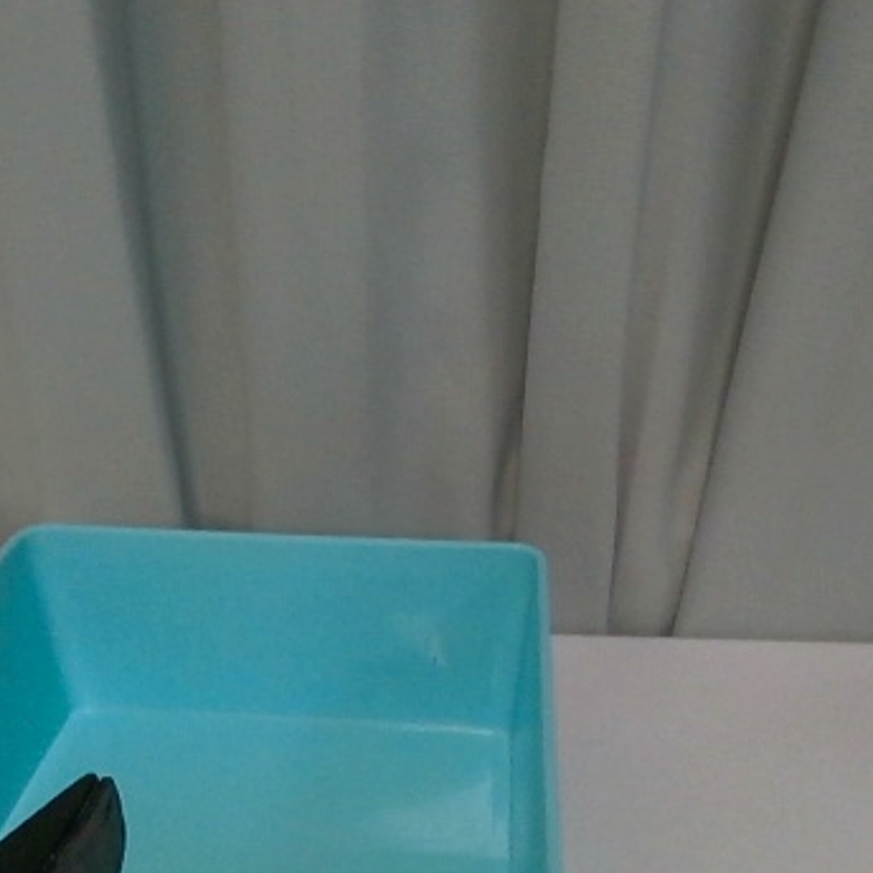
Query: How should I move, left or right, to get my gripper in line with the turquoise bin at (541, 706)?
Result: Right
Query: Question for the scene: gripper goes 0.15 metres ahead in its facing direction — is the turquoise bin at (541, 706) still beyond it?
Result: Yes
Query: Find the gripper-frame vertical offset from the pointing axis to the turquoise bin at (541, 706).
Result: 0.143 metres down
